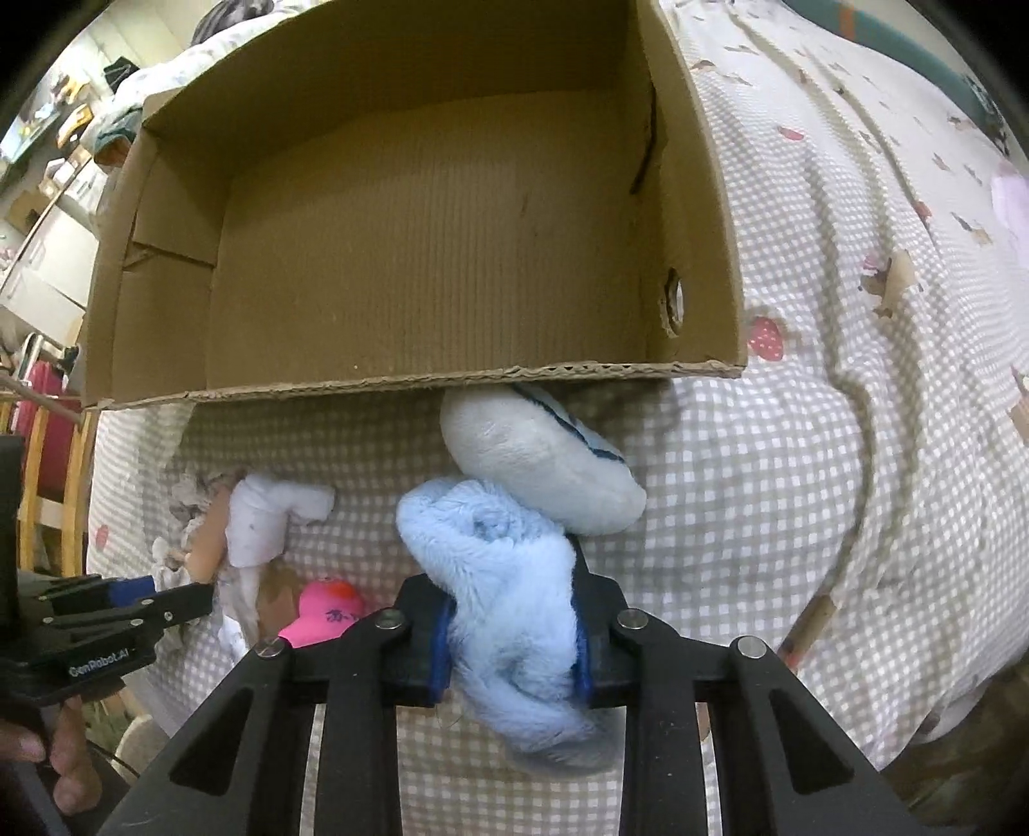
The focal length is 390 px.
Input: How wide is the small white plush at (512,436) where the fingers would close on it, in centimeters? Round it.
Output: 3 cm.
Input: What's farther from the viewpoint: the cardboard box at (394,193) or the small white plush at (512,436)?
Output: The cardboard box.
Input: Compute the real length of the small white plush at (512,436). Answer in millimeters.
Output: 65 mm.
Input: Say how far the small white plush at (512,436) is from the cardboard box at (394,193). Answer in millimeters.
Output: 151 mm.
